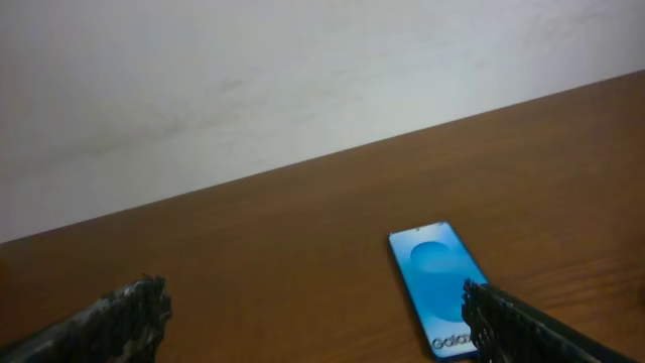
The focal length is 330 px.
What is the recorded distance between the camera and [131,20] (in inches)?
19.05

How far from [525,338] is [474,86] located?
0.64 m

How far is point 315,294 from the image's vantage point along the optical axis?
35.6 centimetres

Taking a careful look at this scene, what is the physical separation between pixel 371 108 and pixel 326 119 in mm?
87

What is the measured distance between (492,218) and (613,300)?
0.14 metres

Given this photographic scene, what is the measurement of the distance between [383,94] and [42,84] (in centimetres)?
55.7

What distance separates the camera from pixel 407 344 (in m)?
0.29

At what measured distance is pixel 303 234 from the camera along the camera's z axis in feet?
1.48

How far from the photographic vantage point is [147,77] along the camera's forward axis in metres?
0.52

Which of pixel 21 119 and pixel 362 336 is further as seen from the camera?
pixel 21 119

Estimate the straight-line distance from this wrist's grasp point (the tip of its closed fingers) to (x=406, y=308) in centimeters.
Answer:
25.3

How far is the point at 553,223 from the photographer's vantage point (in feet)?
1.21

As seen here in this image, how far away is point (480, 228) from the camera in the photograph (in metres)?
0.39

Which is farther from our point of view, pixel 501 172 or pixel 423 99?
pixel 423 99

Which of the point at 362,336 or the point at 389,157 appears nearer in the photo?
the point at 362,336

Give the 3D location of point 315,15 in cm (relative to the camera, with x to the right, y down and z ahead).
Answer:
(-1.1, -26.6, 52.0)

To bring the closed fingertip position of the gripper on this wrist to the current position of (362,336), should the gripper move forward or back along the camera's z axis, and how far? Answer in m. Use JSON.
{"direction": "forward", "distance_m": 0.207}

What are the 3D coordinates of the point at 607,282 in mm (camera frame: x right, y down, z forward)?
(258, 91, 294)

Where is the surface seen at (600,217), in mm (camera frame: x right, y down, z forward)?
(308, 39, 359)

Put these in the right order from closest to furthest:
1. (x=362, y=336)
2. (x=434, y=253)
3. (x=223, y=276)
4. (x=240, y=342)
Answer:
(x=362, y=336), (x=240, y=342), (x=434, y=253), (x=223, y=276)

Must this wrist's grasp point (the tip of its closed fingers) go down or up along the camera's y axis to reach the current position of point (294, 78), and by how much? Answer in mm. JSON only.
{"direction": "up", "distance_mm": 213}

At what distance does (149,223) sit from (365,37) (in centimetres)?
48.8

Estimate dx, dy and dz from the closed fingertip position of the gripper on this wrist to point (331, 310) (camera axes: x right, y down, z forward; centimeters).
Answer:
(0.9, 9.7, 24.0)

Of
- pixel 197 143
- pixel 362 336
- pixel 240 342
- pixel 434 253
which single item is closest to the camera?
pixel 362 336

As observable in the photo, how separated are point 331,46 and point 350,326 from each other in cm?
43.3

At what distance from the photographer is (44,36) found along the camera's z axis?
477 mm

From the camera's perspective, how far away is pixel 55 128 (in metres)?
0.54
